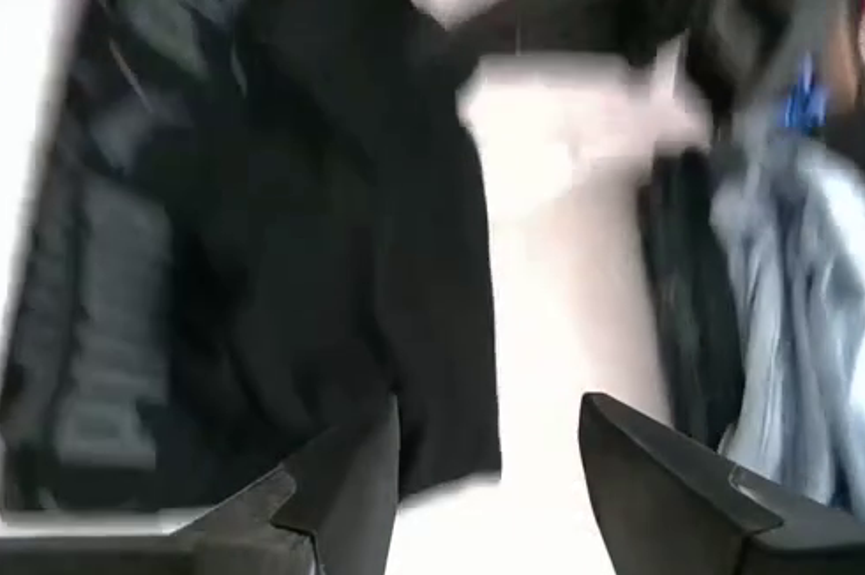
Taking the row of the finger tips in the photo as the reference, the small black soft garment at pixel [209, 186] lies above it.
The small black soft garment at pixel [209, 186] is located 13.2 centimeters from the end effector's fingertips.
